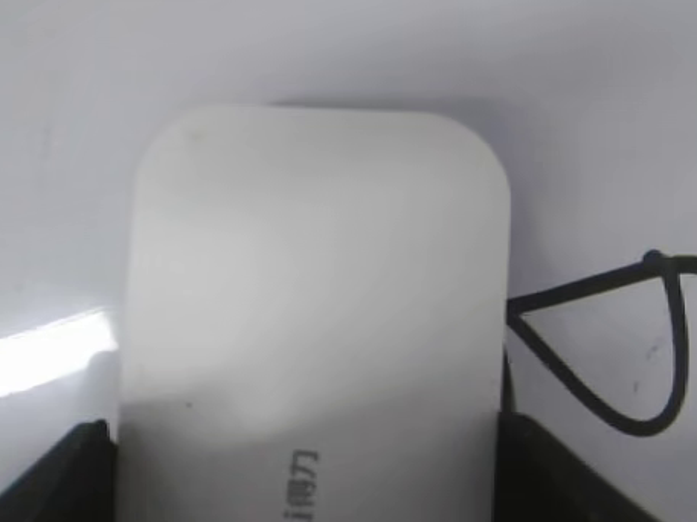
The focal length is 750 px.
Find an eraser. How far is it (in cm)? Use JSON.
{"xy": [308, 415], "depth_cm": 11.0}
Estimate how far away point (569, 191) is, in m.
0.16
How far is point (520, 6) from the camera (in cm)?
15.6
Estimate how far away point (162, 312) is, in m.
0.11
